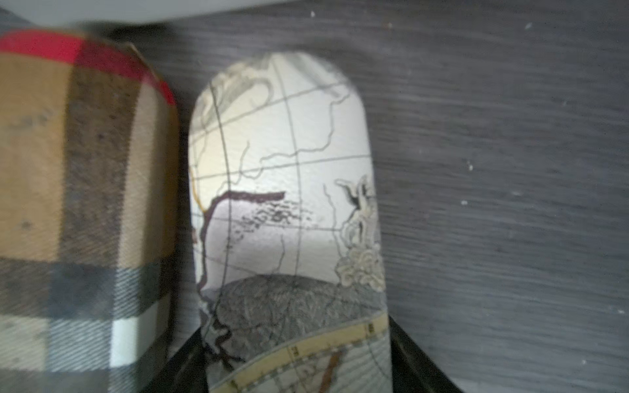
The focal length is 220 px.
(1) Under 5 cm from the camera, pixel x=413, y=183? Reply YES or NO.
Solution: NO
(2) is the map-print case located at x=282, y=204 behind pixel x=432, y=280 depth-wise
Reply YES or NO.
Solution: NO
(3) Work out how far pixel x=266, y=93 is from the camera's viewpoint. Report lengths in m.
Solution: 0.063 m
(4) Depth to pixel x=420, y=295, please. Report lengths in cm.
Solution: 9.6 cm
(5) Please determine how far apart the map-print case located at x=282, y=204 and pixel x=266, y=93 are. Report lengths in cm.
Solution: 3.0 cm
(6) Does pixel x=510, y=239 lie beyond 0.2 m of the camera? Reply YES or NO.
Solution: NO
